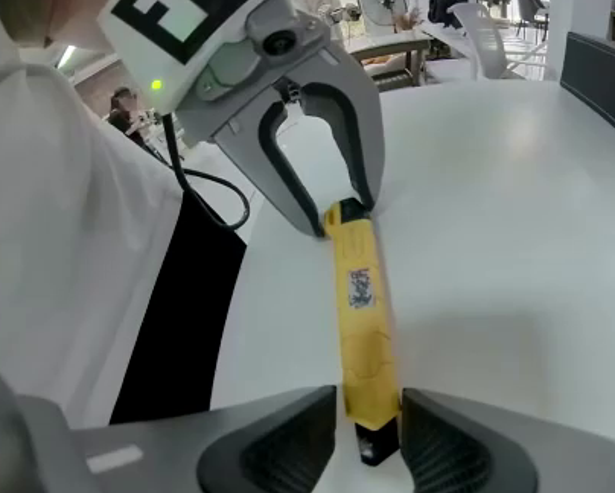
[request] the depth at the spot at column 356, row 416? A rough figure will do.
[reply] 9 centimetres
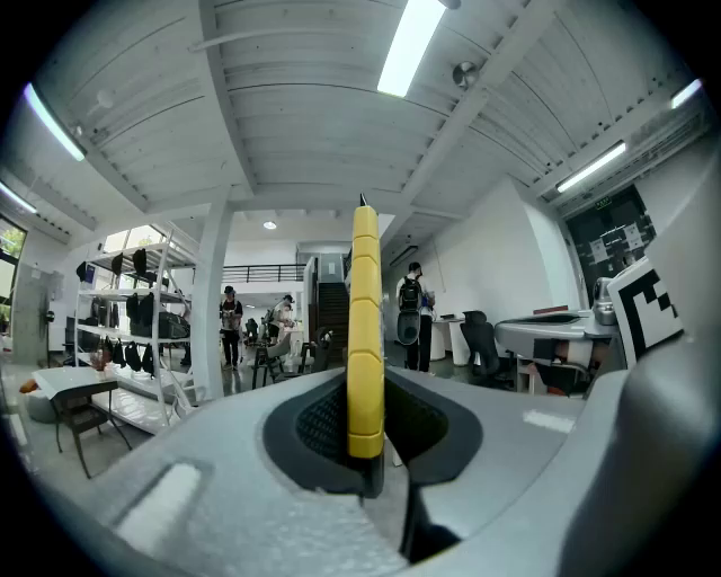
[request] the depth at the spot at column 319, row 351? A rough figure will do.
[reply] 146 centimetres
